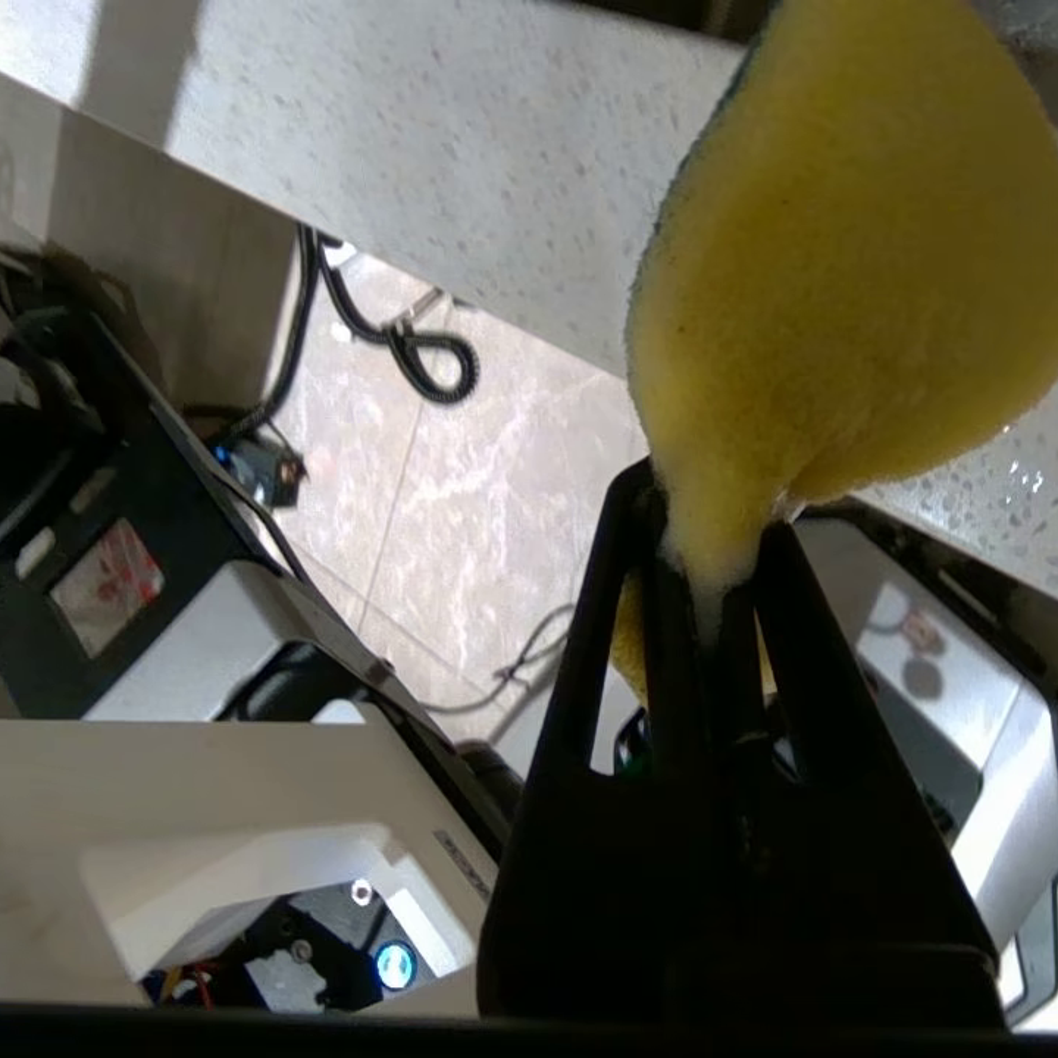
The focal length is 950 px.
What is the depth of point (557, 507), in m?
1.42
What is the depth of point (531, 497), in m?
1.44
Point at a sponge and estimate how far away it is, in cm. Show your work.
Location: (866, 306)
Edge pixels: (720, 106), (935, 464)
Size in the image = √((935 − 720)² + (464 − 106)²) = 418 px
Actual size ≈ 5.5 cm
Distance = focal length × actual size / size in the image = 950 × 5.5 / 418 = 12.5 cm
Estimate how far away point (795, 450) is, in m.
0.12
